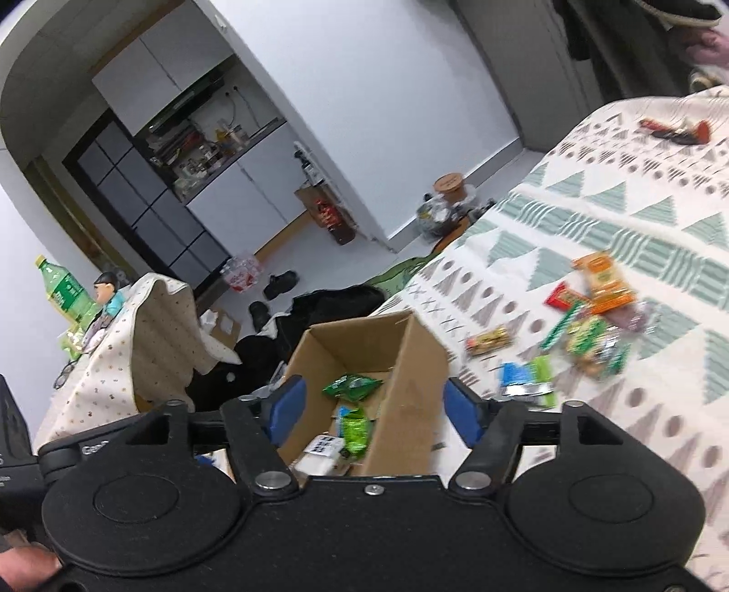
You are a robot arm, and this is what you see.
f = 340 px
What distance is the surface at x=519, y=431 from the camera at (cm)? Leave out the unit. 7.4
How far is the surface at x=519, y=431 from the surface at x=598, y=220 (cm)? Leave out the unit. 41.9
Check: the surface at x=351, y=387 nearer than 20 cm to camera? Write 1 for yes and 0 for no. 0
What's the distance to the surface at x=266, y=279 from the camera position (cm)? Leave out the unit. 215.8
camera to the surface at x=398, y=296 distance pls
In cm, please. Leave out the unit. 49.9
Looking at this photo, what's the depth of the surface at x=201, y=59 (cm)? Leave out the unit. 177.3
